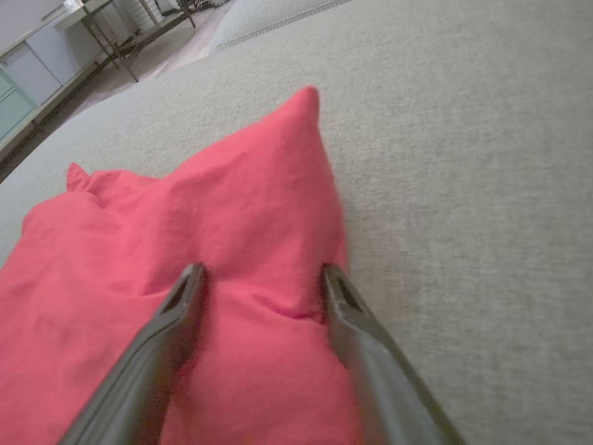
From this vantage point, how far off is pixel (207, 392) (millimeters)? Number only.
81

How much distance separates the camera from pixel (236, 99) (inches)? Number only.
9.3

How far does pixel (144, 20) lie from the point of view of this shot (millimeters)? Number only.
2727

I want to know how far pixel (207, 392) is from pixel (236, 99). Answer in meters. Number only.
0.211

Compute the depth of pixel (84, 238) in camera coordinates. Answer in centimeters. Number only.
13.4

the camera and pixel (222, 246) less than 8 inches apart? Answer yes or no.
yes

